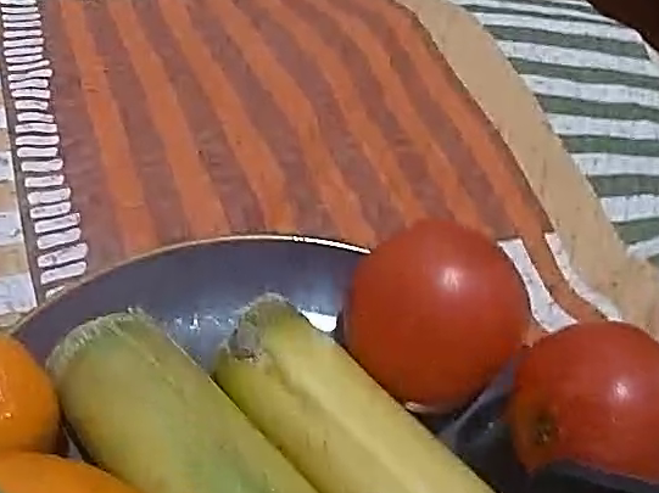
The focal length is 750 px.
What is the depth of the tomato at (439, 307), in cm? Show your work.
True span ≈ 4.8 cm
Edges: (371, 376), (501, 247)
Span in the image = √((501 - 371)² + (376 - 247)²) = 183 px
Depth = focal length × true span / span in the image = 750 × 4.8 / 183 = 19.7 cm
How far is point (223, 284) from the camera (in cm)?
22.2
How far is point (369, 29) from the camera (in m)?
0.317
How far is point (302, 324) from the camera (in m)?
0.194
